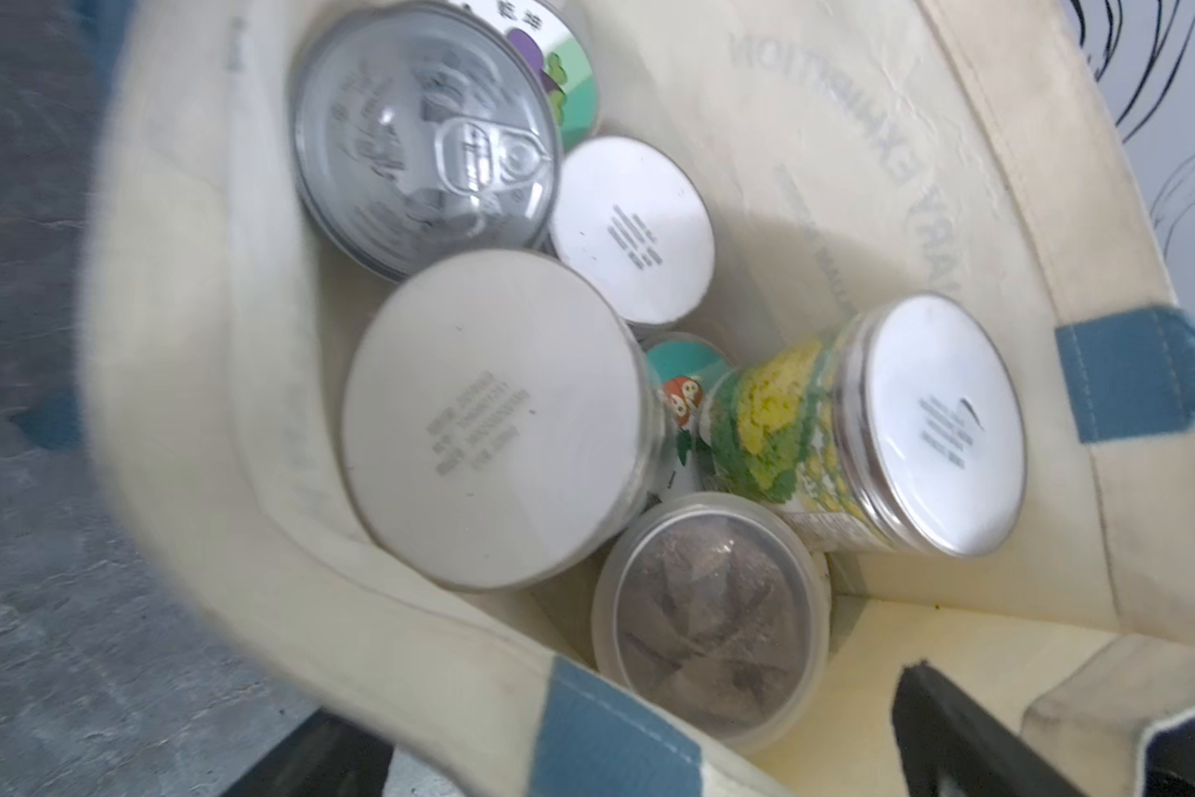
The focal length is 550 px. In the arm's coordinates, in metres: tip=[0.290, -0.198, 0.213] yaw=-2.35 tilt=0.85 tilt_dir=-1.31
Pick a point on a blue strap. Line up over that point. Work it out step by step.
Blue strap: at (1150, 381)
Going straight down, the gripper lands at: (617, 678)
Error right in the picture ~ 0.165 m
Error up in the picture ~ 0.065 m
Picture right, in the arm's axes = (cos(yaw), sin(yaw)) = (cos(-2.35), sin(-2.35)) = (-0.703, -0.711)
Picture up, in the arm's axes = (-sin(yaw), cos(yaw)) = (0.711, -0.703)
Move = error right * picture right + error up * picture up = 0.165 * (-0.703, -0.711) + 0.065 * (0.711, -0.703) = (-0.070, -0.163) m
New position = tip + move = (0.290, -0.198) + (-0.070, -0.163) = (0.220, -0.361) m
Length of the move = sqrt((-0.070)**2 + (-0.163)**2) = 0.177 m
Lined up before the move (within 0.02 m)? 0.177 >= 0.02, so no
